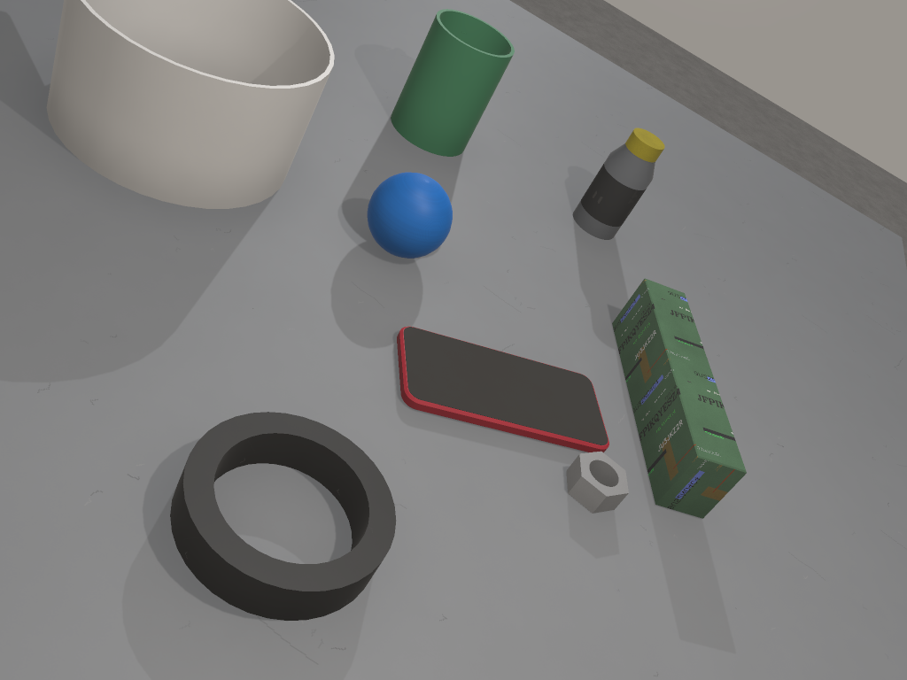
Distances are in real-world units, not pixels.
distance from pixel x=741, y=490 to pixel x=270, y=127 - 39.4 centimetres.
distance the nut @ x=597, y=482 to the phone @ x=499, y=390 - 8.5 centimetres.
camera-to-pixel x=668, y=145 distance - 106.8 centimetres.
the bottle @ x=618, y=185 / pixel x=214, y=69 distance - 33.7 centimetres.
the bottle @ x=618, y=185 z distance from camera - 79.7 centimetres.
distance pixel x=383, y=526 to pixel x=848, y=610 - 33.1 centimetres.
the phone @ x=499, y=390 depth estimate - 59.9 centimetres.
